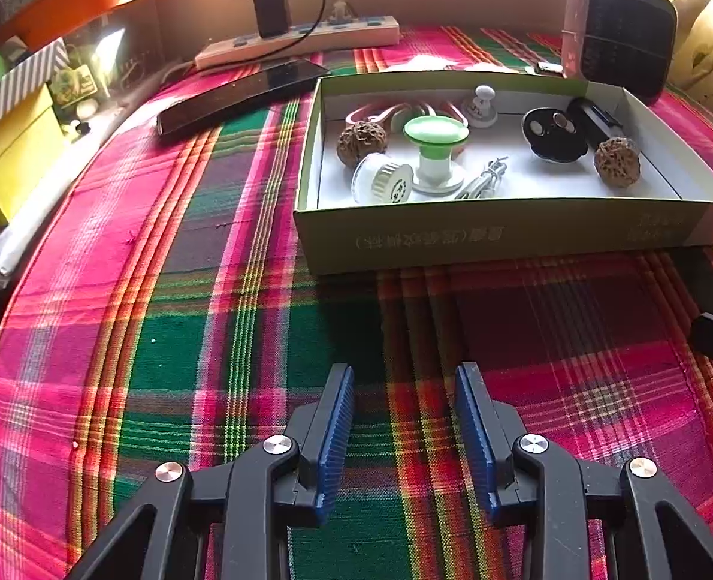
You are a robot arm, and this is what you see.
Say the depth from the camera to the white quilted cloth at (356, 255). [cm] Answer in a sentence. This photo doesn't show any white quilted cloth.
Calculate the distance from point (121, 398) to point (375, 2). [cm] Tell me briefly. About 58.8 centimeters, straight-line.
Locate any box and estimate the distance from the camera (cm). (499, 231), 14.0 centimeters
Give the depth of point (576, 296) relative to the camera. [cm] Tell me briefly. Close to 14.0 centimeters.
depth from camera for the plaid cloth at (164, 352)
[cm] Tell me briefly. Depth: 14.5 centimeters.
